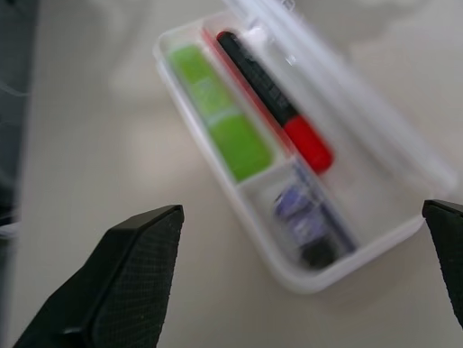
**Question:** open gripper how much for the lime-green marker at (246, 153), in inches? Number only.
**Answer:** 0.9

**Question:** how far apart the lime-green marker at (246, 153) and the red marker at (305, 139)
Measure in inches. Number only.
**Answer:** 1.3

**Question:** Can you tell how far the lime-green marker at (246, 153) is from the camera, in inches? Number only.
**Answer:** 7.6

